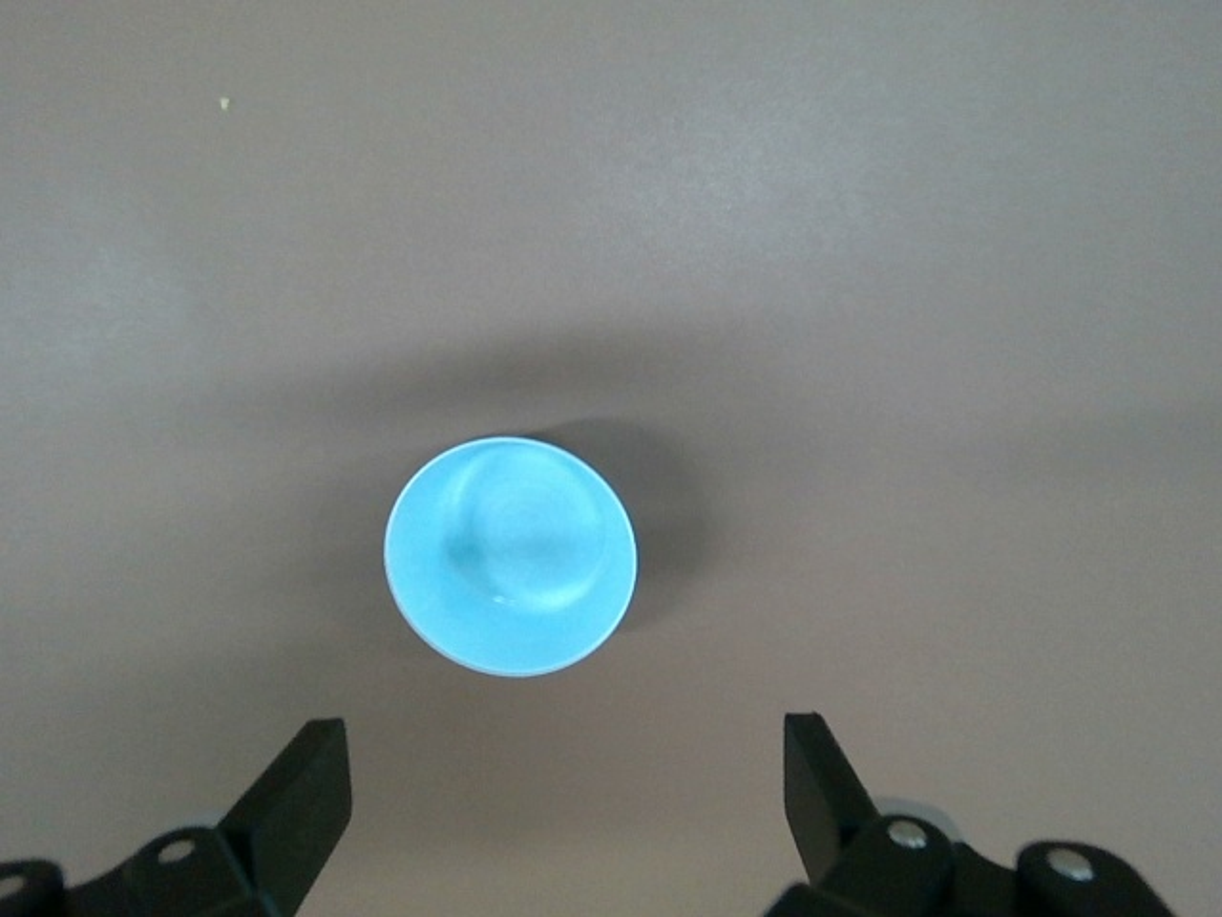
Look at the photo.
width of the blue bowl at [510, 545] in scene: 0.121m
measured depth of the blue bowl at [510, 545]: 0.399m
